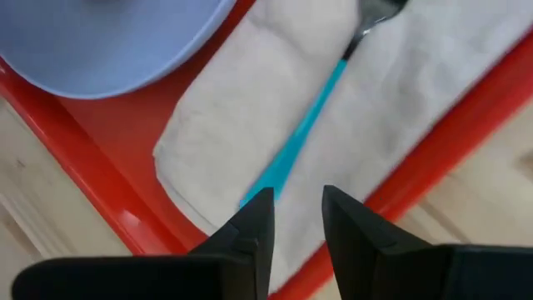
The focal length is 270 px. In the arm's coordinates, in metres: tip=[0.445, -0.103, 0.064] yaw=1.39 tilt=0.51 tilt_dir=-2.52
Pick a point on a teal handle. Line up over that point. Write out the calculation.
Teal handle: at (301, 132)
Spot straight below the gripper: (324, 180)
Offset right in the picture ≈ -0.013 m
Offset up in the picture ≈ 0.029 m
Picture right, in the arm's axes = (cos(yaw), sin(yaw)) = (cos(1.39), sin(1.39)) = (0.180, 0.984)
Picture up, in the arm's axes = (-sin(yaw), cos(yaw)) = (-0.984, 0.180)
Move = offset right × picture right + offset up × picture up = -0.013 × (0.180, 0.984) + 0.029 × (-0.984, 0.180) = (-0.031, -0.008) m
Goal = tip + move = (0.445, -0.103) + (-0.031, -0.008) = (0.414, -0.111) m
Distance to move = √((-0.031)² + (-0.008)²) = 0.032 m
Lined up before moving (within 0.02 m)? 0.032 ≥ 0.02, so no
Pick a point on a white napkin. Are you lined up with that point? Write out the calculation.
White napkin: at (241, 108)
Spot straight below the gripper: (324, 180)
Offset right in the picture ≈ -0.051 m
Offset up in the picture ≈ 0.044 m
Picture right, in the arm's axes = (cos(yaw), sin(yaw)) = (cos(1.39), sin(1.39)) = (0.180, 0.984)
Picture up, in the arm's axes = (-sin(yaw), cos(yaw)) = (-0.984, 0.180)
Move = offset right × picture right + offset up × picture up = -0.051 × (0.180, 0.984) + 0.044 × (-0.984, 0.180) = (-0.052, -0.042) m
Goal = tip + move = (0.445, -0.103) + (-0.052, -0.042) = (0.393, -0.145) m
Distance to move = √((-0.052)² + (-0.042)²) = 0.067 m
Lined up (within 0.02 m)? 0.067 ≥ 0.02, so no
